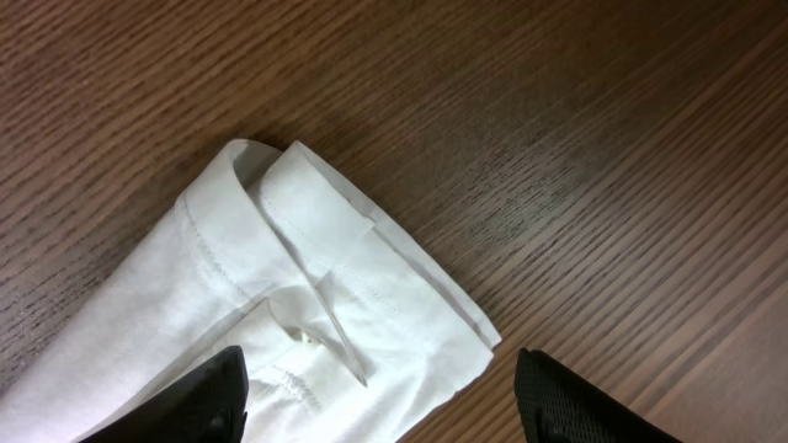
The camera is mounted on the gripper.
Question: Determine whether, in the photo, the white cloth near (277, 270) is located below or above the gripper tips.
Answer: Above.

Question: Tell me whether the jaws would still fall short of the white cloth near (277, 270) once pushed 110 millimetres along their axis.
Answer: Nope.

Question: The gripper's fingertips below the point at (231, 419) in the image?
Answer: Nope.

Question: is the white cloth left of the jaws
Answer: Yep.

